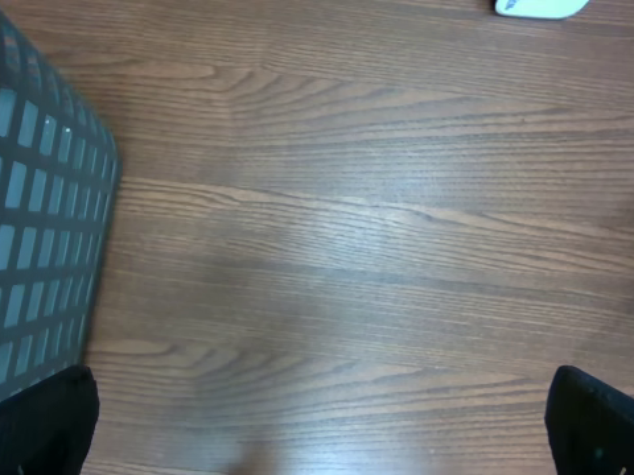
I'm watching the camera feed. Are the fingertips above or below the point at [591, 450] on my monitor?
Above

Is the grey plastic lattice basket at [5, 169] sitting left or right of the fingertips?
Left

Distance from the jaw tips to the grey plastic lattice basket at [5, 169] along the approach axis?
0.153 m

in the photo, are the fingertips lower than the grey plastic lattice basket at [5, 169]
Yes

